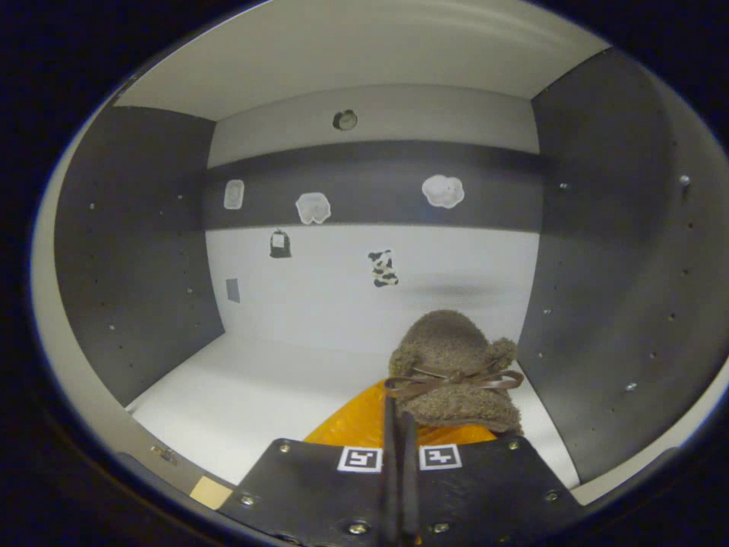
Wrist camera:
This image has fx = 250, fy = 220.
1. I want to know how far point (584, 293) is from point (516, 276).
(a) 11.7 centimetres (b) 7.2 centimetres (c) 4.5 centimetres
(a)
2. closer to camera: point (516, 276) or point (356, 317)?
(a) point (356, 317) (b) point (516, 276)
(b)
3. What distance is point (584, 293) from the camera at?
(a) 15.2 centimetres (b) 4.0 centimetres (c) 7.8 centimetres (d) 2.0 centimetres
(a)
